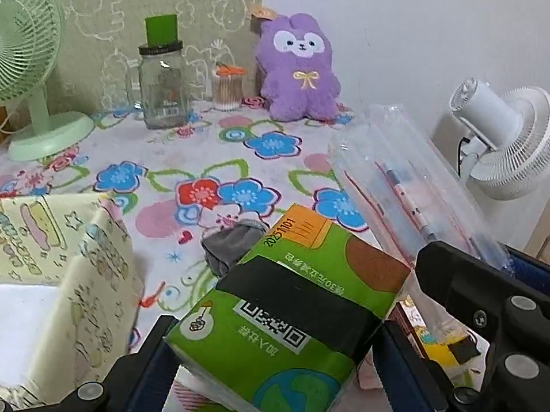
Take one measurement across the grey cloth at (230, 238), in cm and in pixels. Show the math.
Physical size ≈ 5.1 cm
Endpoints: (206, 263), (250, 219)
Size in pixels = √((250 − 206)² + (263 − 219)²) = 62 px
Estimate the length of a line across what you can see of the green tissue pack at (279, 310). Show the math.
Physical size ≈ 5.1 cm
Endpoints: (224, 274), (360, 362)
Size in pixels = √((360 − 224)² + (362 − 274)²) = 162 px
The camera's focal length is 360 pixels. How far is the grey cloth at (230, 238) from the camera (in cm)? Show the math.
Depth = focal length × physical size ÷ size in pixels = 360 × 5.1 ÷ 62 = 29.6 cm
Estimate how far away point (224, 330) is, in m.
0.098
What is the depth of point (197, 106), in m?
0.638
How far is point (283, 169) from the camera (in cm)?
44.5
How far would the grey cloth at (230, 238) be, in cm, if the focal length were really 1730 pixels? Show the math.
Depth = focal length × physical size ÷ size in pixels = 1730 × 5.1 ÷ 62 = 142.3 cm
